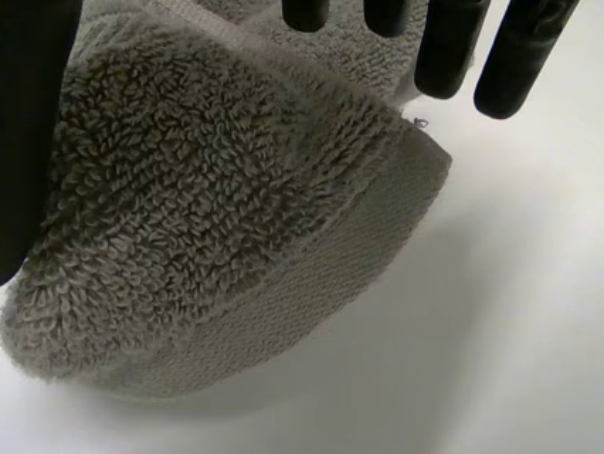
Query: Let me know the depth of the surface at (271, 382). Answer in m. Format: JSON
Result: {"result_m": 0.158}
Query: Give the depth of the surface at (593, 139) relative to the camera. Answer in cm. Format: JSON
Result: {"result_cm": 27.6}
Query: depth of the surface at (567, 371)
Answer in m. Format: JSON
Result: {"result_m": 0.187}
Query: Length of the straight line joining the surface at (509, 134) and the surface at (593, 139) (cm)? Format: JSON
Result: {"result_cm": 5.0}
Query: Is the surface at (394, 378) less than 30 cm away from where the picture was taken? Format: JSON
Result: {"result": true}
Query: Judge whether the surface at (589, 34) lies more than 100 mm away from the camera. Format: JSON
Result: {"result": true}
